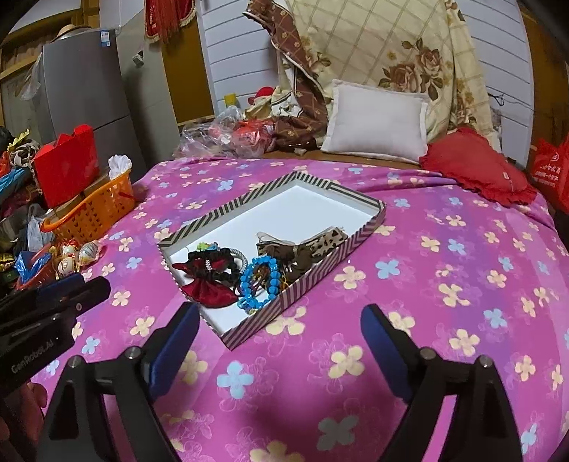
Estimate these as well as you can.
| measured distance point column 189, row 185 to point column 262, row 146 (cm) | 33.9 |
| dist point column 236, row 181 to point column 331, row 403 (cm) | 52.8 |
| point column 172, row 137 camera distance (cm) | 138.5 |
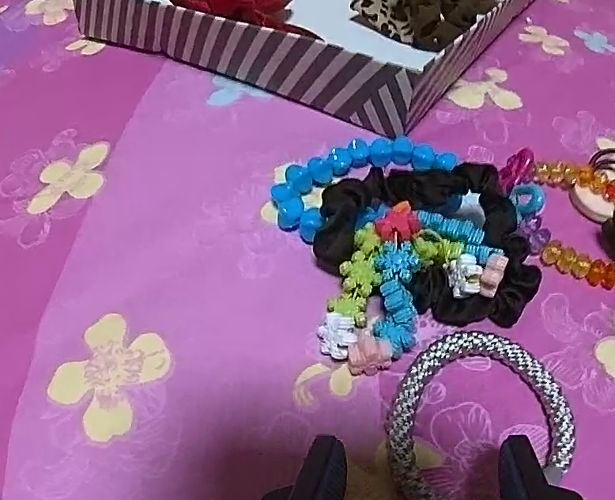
| measured distance point column 512, row 318 to point column 87, row 474 (cm) | 13.9 |
| dist point column 545, row 218 to point column 420, row 19 (cm) | 13.4 |
| point column 420, row 19 camera distance (cm) | 23.9 |
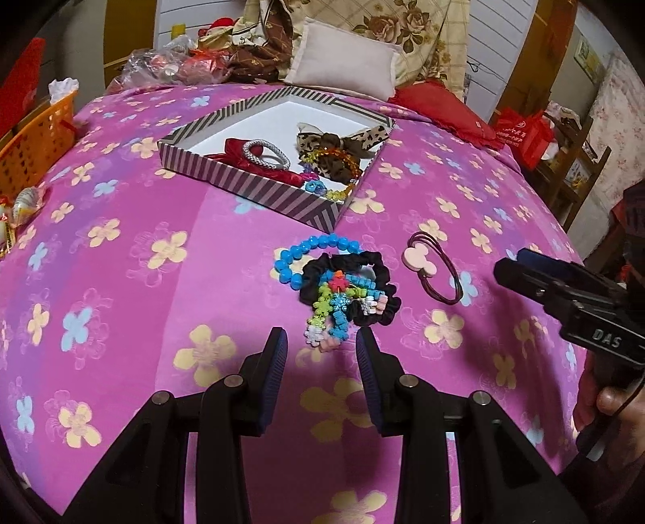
| measured distance point column 449, row 241 to point column 466, row 456 (cm) | 24.4 |
| dist point column 307, row 282 to point column 345, row 335 (cm) | 4.3 |
| point column 198, row 114 camera distance (cm) | 34.9 |
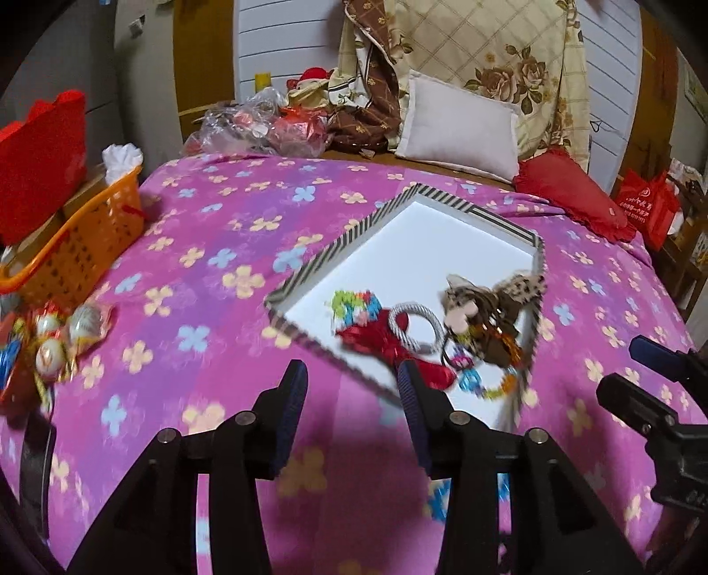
| measured distance point column 549, row 203 to point column 186, row 206 (cm) | 81.7 |
| dist point column 199, row 415 to point column 333, row 238 (cm) | 26.6 |
| point column 549, row 203 camera distance (cm) | 53.3 |
